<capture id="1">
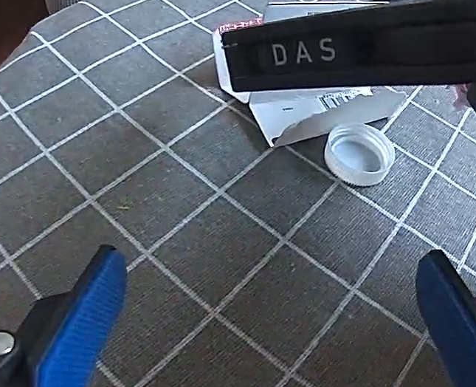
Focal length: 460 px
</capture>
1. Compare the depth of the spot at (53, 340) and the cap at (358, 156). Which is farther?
cap at (358, 156)
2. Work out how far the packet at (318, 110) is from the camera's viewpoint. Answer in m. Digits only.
0.218
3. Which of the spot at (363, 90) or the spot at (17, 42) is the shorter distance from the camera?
spot at (363, 90)
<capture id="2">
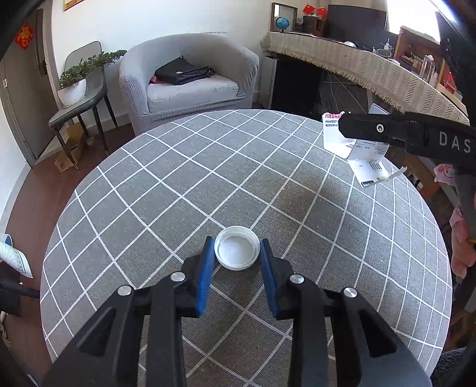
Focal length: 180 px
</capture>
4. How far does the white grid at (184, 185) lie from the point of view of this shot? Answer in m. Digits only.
0.164
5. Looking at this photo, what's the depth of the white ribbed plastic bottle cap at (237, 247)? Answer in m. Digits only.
0.121
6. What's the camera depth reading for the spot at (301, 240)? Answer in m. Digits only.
0.134
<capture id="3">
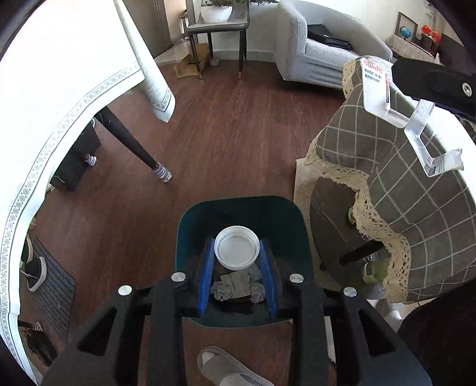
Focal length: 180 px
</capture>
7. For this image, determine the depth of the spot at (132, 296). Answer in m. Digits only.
0.061
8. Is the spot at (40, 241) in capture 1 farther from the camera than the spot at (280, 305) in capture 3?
yep
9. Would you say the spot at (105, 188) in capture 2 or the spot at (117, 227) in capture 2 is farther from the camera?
spot at (105, 188) in capture 2
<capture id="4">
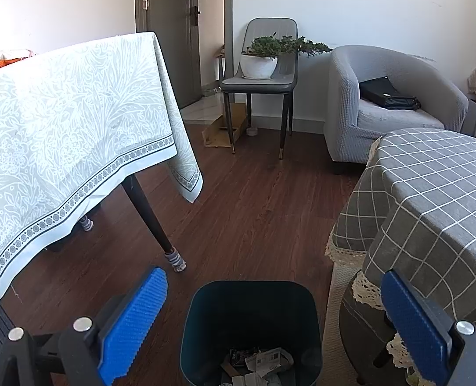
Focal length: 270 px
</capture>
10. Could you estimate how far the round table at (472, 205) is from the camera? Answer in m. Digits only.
0.250
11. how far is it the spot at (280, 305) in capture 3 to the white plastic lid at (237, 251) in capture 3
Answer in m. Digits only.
0.057
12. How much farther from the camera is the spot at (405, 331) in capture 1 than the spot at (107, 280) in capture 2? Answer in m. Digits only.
0.049
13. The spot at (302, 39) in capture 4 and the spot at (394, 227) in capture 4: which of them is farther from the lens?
spot at (302, 39) in capture 4
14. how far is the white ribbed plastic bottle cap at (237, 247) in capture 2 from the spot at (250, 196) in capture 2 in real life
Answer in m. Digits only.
0.053
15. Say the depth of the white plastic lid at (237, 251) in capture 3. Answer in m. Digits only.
0.117
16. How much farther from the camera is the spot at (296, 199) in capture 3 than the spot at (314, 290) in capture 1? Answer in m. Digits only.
0.466
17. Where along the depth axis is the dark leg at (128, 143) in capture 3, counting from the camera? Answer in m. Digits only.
0.465
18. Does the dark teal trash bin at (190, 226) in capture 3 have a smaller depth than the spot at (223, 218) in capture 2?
nope
